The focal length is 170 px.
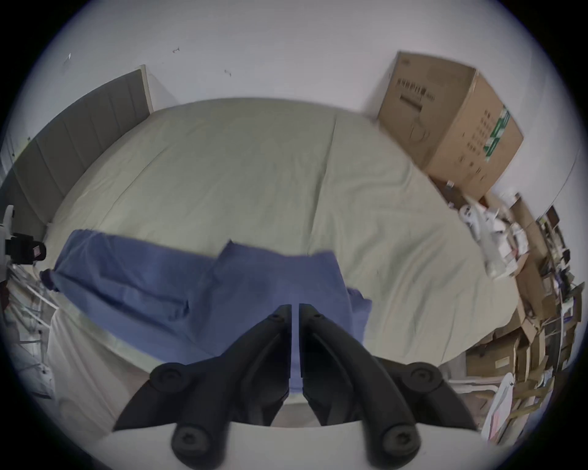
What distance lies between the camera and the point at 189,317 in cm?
17.9

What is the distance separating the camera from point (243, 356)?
52 millimetres

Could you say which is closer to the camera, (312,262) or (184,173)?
(312,262)

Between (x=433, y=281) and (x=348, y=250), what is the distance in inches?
8.10

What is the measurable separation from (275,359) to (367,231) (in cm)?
29.5

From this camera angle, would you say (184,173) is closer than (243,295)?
No

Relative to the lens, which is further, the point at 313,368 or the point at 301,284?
the point at 301,284

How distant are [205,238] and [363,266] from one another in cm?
26.4

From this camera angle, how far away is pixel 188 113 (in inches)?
23.73

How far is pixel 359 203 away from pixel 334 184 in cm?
7.0

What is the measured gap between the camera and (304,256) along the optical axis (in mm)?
265

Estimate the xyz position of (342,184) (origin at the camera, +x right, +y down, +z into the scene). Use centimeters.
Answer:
(11.2, -11.8, 38.0)

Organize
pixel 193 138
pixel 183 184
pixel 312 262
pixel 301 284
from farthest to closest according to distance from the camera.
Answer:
pixel 193 138
pixel 183 184
pixel 312 262
pixel 301 284

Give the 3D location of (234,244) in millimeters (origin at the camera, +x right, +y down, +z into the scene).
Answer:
(-93, 14, 260)

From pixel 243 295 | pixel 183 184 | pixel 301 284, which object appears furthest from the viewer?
pixel 183 184

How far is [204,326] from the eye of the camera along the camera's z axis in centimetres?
17.8

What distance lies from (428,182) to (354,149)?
0.306 m

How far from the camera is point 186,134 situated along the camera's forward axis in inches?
18.35

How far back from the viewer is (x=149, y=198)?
0.968ft

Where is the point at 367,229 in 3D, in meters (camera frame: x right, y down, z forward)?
(0.141, -0.011, 0.316)

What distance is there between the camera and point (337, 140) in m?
0.516

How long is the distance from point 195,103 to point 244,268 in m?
1.086

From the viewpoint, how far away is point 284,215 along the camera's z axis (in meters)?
0.308
